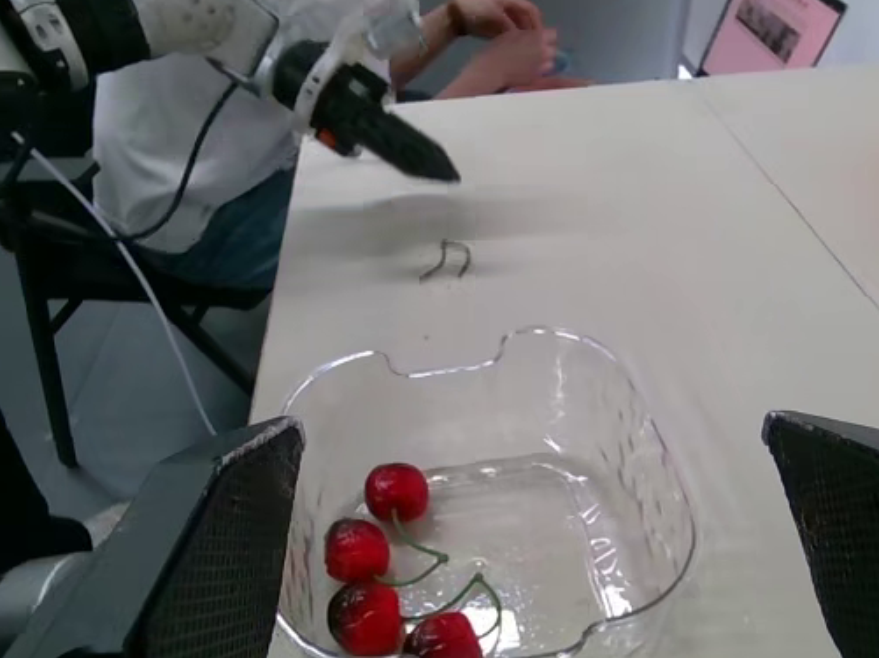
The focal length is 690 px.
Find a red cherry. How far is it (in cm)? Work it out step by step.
Position in the image: (364, 609)
Edges: (328, 618), (400, 618)
Apparent size = 400 - 328 = 72 px
True size ≈ 3.0 cm
Distance = focal length · true size / apparent size = 690 · 3.0 / 72 = 28.8 cm
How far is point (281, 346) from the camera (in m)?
0.435
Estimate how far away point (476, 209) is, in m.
0.538
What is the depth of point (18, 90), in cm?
37.0
